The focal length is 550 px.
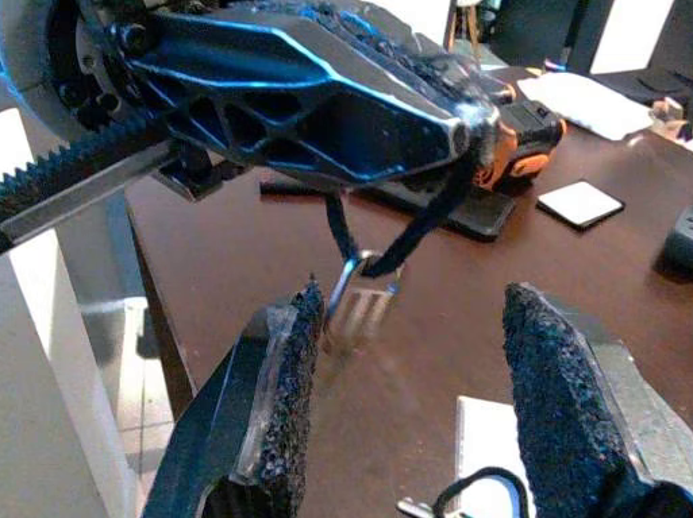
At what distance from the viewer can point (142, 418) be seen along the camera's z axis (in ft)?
3.702

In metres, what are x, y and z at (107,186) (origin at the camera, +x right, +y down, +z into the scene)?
(-0.051, -0.015, 0.116)

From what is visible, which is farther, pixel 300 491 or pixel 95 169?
pixel 95 169

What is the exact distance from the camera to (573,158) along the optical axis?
2.069 ft

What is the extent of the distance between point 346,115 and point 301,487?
0.057 meters

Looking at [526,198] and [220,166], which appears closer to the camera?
[220,166]

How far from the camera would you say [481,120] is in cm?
7.3

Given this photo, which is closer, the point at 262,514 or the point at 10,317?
the point at 262,514

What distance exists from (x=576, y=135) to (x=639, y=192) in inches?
5.59

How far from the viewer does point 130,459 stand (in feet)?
3.455

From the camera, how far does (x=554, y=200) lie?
1.757ft

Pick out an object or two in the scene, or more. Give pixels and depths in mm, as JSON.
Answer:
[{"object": "small silver key", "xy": [360, 306], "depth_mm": 410}]

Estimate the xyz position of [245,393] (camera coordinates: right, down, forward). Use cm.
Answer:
(-1.4, 1.9, 7.9)

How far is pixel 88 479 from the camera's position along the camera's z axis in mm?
741

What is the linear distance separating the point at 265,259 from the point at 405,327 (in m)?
0.129

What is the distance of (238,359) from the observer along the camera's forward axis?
8.4cm

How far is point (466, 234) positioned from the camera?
48.6 centimetres

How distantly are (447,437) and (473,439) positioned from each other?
0.050ft
